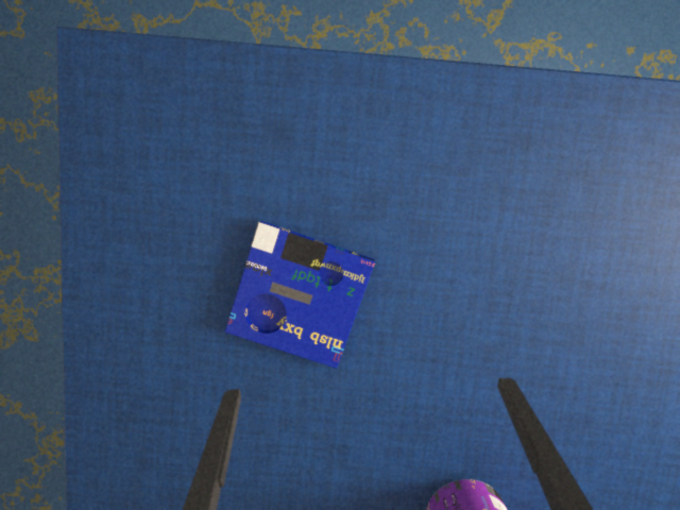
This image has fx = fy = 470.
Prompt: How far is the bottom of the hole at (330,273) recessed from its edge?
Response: approx. 0.5 cm

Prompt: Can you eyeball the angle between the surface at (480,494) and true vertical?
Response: approx. 0°

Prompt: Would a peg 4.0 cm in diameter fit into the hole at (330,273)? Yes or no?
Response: no

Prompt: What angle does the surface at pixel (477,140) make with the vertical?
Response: approx. 90°

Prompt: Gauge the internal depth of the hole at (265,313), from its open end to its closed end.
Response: approx. 0.7 cm

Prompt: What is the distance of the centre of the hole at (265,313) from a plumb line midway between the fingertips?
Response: approx. 7.5 cm

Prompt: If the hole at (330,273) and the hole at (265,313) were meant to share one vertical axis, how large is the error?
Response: approx. 5.8 cm

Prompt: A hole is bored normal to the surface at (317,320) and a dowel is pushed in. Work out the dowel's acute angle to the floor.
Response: approx. 90°

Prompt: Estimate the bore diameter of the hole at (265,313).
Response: approx. 3.1 cm

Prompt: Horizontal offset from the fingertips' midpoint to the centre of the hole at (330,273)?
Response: approx. 1.9 cm

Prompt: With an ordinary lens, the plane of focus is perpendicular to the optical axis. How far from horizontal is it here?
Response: approx. 10°

